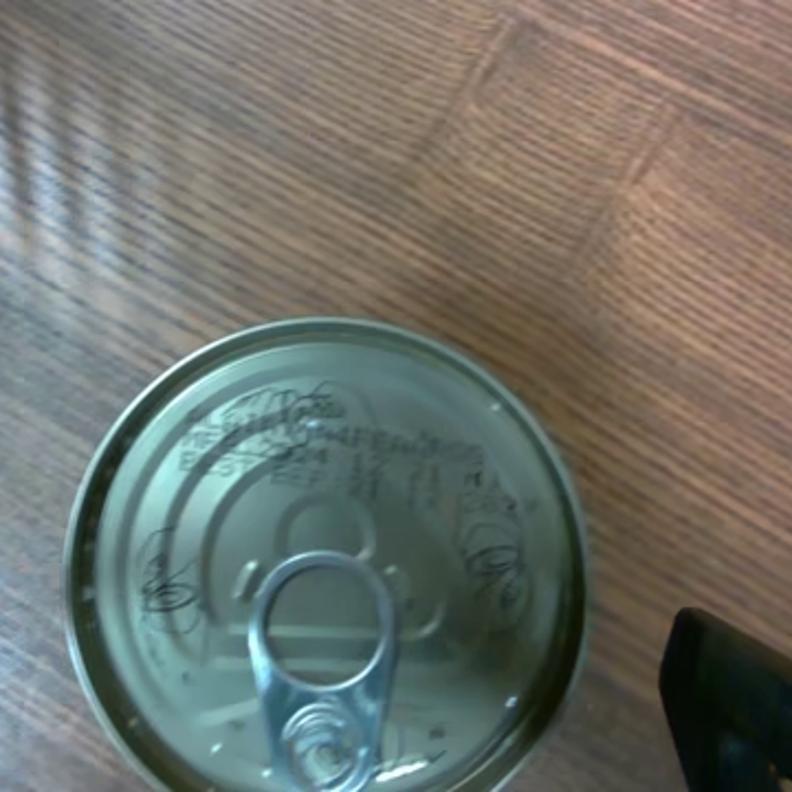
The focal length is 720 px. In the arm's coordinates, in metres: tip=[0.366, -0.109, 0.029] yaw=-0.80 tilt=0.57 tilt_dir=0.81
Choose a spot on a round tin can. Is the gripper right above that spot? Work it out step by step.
Round tin can: at (328, 584)
Going straight down, the gripper lands at: (301, 635)
Error right in the image ≈ 0.004 m
Error up in the image ≈ 0.007 m
Image right, in the arm's axes = (cos(yaw), sin(yaw)) = (cos(-0.80), sin(-0.80)) = (0.697, -0.717)
Image up, in the arm's axes = (-sin(yaw), cos(yaw)) = (0.717, 0.697)
Move = error right × image right + error up × image up = 0.004 × (0.697, -0.717) + 0.007 × (0.717, 0.697) = (0.008, 0.002) m
Target = tip + move = (0.366, -0.109) + (0.008, 0.002) = (0.374, -0.107) m
Distance to move = √(0.008² + 0.002²) = 0.008 m
Lined up (within 0.02 m)? 0.008 < 0.02, so yes
